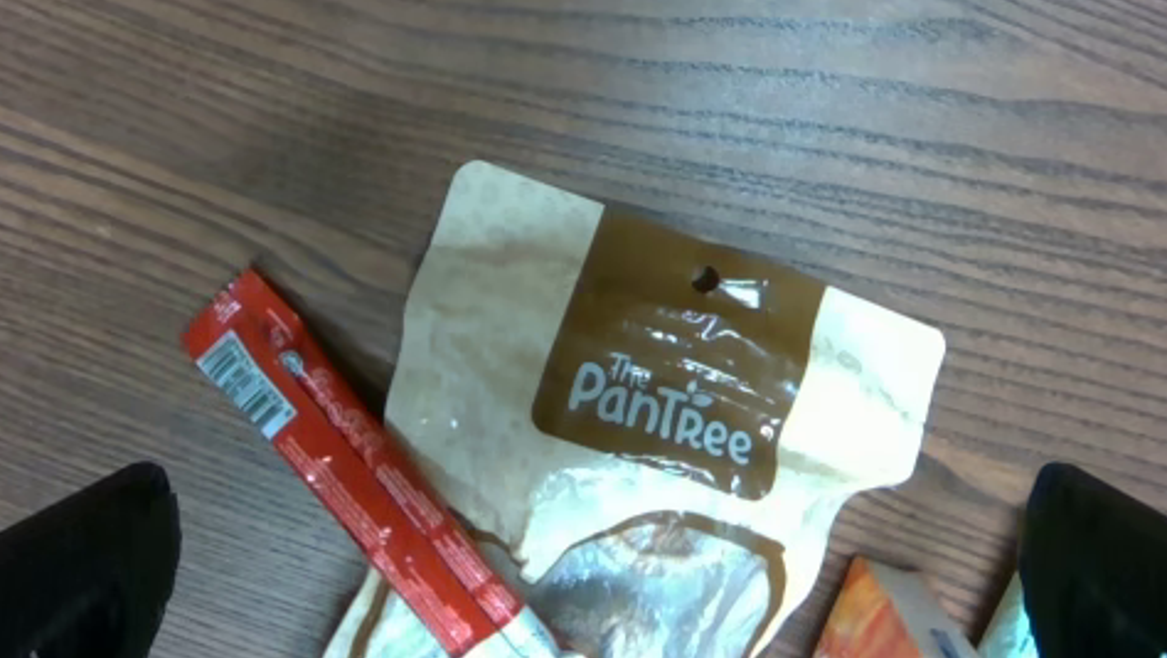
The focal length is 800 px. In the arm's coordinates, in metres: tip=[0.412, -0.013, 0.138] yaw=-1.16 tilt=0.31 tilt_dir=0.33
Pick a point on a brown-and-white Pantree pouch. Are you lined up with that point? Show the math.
Brown-and-white Pantree pouch: at (651, 400)
Going straight down, the gripper lands at: (569, 279)
Gap right in the picture ≈ 0.023 m
Gap up in the picture ≈ -0.032 m
Picture right, in the arm's axes = (cos(yaw), sin(yaw)) = (cos(-1.16), sin(-1.16)) = (0.399, -0.917)
Picture up, in the arm's axes = (-sin(yaw), cos(yaw)) = (0.917, 0.399)
Move = gap right * picture right + gap up * picture up = 0.023 * (0.399, -0.917) + (-0.032) * (0.917, 0.399) = (-0.020, -0.034) m
Target = tip + move = (0.412, -0.013) + (-0.020, -0.034) = (0.392, -0.047) m
Distance to move = sqrt((-0.020)^2 + (-0.034)^2) = 0.039 m
Lined up (within 0.02 m)? 0.039 >= 0.02, so no
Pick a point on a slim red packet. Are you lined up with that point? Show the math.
Slim red packet: at (252, 348)
Going straight down, the gripper lands at: (569, 279)
Gap right in the picture ≈ -0.092 m
Gap up in the picture ≈ -0.023 m
Picture right, in the arm's axes = (cos(yaw), sin(yaw)) = (cos(-1.16), sin(-1.16)) = (0.399, -0.917)
Picture up, in the arm's axes = (-sin(yaw), cos(yaw)) = (0.917, 0.399)
Move = gap right * picture right + gap up * picture up = -0.092 * (0.399, -0.917) + (-0.023) * (0.917, 0.399) = (-0.058, 0.075) m
Target = tip + move = (0.412, -0.013) + (-0.058, 0.075) = (0.354, 0.062) m
Distance to move = sqrt((-0.058)^2 + 0.075^2) = 0.095 m
Lined up (within 0.02 m)? 0.095 >= 0.02, so no
